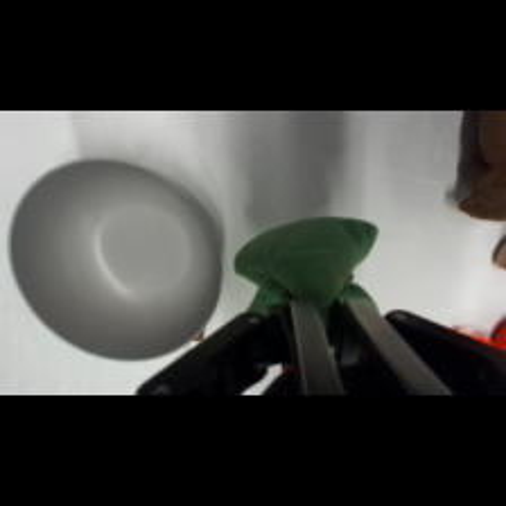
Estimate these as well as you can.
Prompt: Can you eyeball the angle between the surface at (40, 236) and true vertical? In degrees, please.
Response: 23

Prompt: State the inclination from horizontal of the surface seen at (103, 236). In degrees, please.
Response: 10

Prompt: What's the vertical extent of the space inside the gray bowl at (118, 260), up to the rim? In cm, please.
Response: 5.8

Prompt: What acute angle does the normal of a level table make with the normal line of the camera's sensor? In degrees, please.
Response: 15

